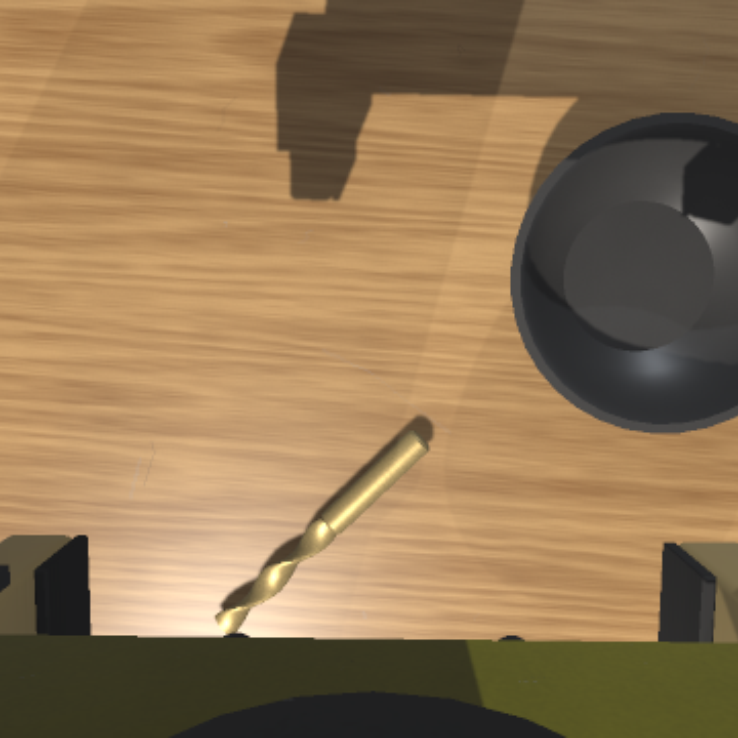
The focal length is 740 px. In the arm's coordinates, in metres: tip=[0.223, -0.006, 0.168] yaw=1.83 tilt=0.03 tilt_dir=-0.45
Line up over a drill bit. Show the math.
Drill bit: pixel (329, 525)
Spot straight below the gripper: (383, 441)
Gap right in the image ≈ -0.019 m
Gap up in the image ≈ -0.028 m
Image right, in the arm's axes = (cos(yaw), sin(yaw)) = (cos(1.83), sin(1.83)) = (-0.256, 0.967)
Image up, in the arm's axes = (-sin(yaw), cos(yaw)) = (-0.967, -0.256)
Move = gap right × image right + gap up × image up = -0.019 × (-0.256, 0.967) + (-0.028) × (-0.967, -0.256) = (0.032, -0.011) m
New position = tip + move = (0.223, -0.006) + (0.032, -0.011) = (0.255, -0.017) m
Length of the move = √(0.032² + (-0.011)²) = 0.034 m
Already lined up (within 0.02 m)? 0.034 ≥ 0.02, so no
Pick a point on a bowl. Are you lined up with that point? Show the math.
Bowl: pixel (671, 273)
Spot straight below the gripper: (383, 441)
Gap right in the image ≈ 0.098 m
Gap up in the image ≈ 0.061 m
Image right, in the arm's axes = (cos(yaw), sin(yaw)) = (cos(1.83), sin(1.83)) = (-0.256, 0.967)
Image up, in the arm's axes = (-sin(yaw), cos(yaw)) = (-0.967, -0.256)
Move = gap right × image right + gap up × image up = 0.098 × (-0.256, 0.967) + 0.061 × (-0.967, -0.256) = (-0.084, 0.079) m
New position = tip + move = (0.223, -0.006) + (-0.084, 0.079) = (0.139, 0.073) m
Length of the move = √((-0.084)² + 0.079²) = 0.115 m
Lined up (within 0.02 m)? 0.115 ≥ 0.02, so no
